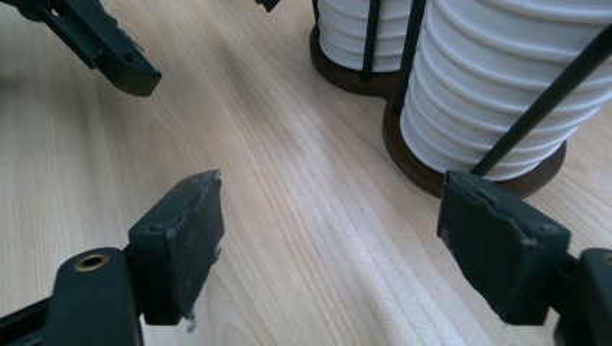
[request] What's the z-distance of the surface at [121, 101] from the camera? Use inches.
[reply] 9.9in
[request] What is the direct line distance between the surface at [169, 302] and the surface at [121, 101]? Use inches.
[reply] 9.3in
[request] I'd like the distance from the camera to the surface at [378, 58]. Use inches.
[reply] 8.3in
